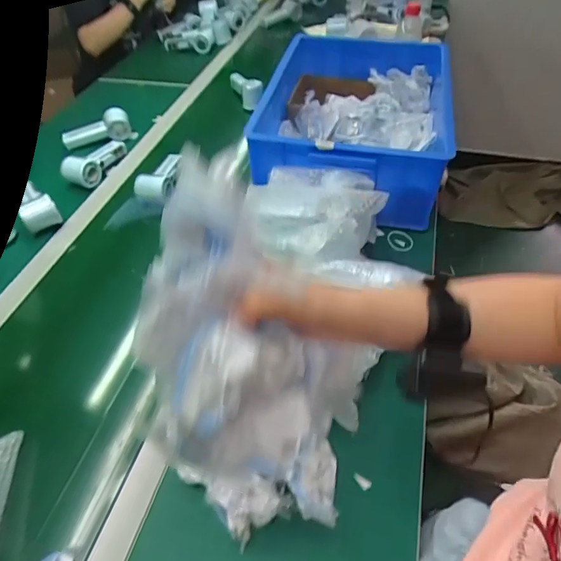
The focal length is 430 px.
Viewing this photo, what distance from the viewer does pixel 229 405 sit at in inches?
11.69

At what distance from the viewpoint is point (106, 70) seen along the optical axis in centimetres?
139.5

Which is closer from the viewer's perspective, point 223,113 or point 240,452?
point 240,452

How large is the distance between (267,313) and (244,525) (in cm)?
28.7

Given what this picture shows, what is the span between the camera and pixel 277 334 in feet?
1.05

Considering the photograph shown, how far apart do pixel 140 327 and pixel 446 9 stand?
145.0cm

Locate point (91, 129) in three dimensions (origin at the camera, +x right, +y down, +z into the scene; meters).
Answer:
(-0.429, -0.342, 0.979)

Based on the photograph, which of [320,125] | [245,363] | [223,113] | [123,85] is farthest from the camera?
[123,85]

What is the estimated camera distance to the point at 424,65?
0.94m

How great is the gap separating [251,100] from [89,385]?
77.6 cm

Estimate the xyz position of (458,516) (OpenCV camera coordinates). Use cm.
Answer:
(17.3, 22.9, 42.0)

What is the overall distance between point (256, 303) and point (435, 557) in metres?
0.31

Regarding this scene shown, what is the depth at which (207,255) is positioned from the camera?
29.7 centimetres

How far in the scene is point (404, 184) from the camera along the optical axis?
737mm

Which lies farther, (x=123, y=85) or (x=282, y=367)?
(x=123, y=85)

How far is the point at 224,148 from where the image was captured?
1.19m

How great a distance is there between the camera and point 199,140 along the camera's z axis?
3.783 ft

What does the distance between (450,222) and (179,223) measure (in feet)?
5.88

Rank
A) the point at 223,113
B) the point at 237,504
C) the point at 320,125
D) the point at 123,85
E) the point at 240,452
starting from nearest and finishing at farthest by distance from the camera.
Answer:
the point at 240,452 < the point at 237,504 < the point at 320,125 < the point at 223,113 < the point at 123,85

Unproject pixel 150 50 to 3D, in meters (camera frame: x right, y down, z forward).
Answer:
(-0.418, -0.737, 1.386)

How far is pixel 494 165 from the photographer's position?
2082 millimetres

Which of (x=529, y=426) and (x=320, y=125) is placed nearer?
(x=320, y=125)
